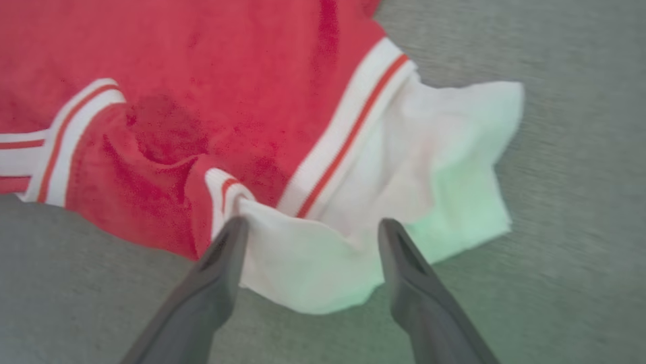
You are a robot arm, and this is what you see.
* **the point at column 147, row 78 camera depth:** 18.3 cm
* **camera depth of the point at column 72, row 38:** 19.6 cm
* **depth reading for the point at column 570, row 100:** 16.1 cm
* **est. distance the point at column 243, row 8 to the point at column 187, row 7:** 3.4 cm
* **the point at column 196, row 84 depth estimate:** 17.7 cm
